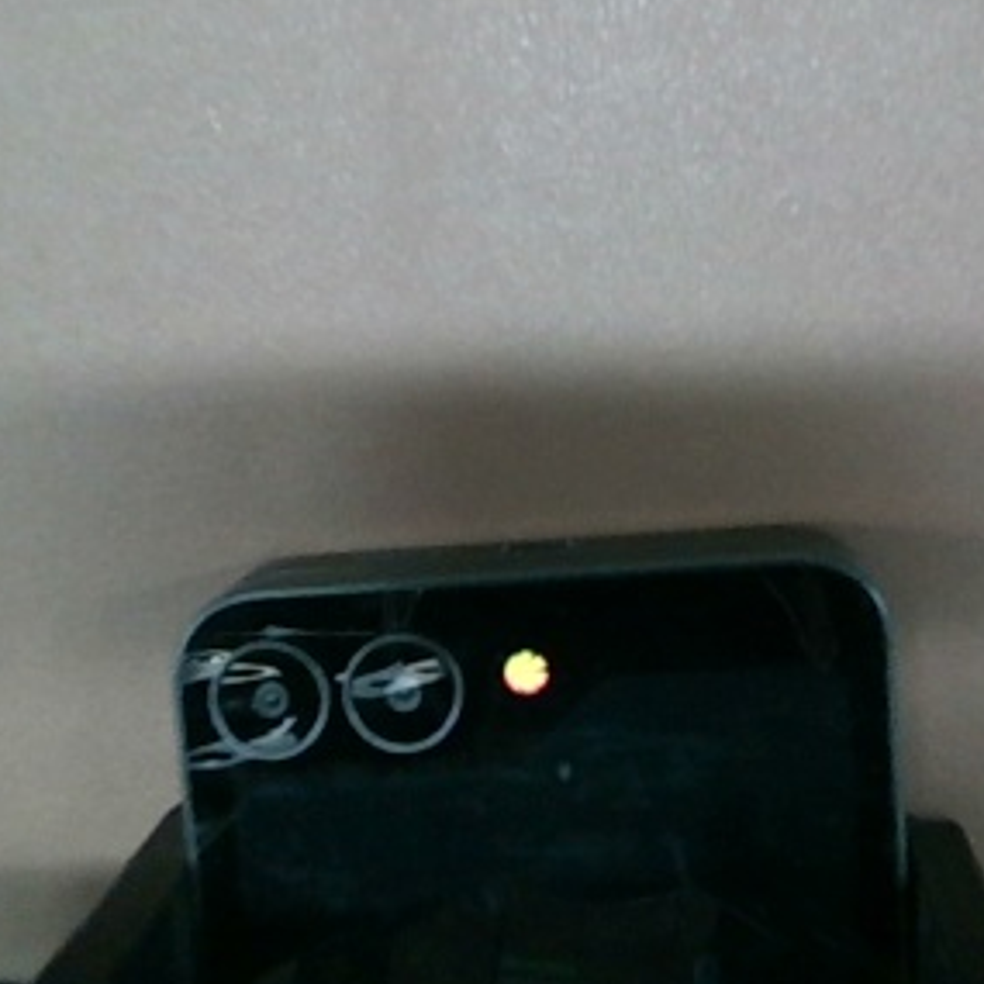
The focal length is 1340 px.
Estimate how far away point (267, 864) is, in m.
0.13
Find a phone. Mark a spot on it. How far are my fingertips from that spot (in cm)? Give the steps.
Where the fingertips would meet: at (565, 866), depth ≈ 16.4 cm
Phone: at (550, 837), depth ≈ 12.8 cm
Ahead = object depth − fingertip depth = 12.8 − 16.4 = -3.6 cm
Right of the fingertips ≈ 0.1 cm
Down from the fingertips ≈ -1.6 cm
Total distance = √(ahead² + right² + down²) = √((-3.6)² + 0.1² + (-1.6)²) = 3.9 cm
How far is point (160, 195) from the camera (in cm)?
14.2
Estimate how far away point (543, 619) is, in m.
0.13
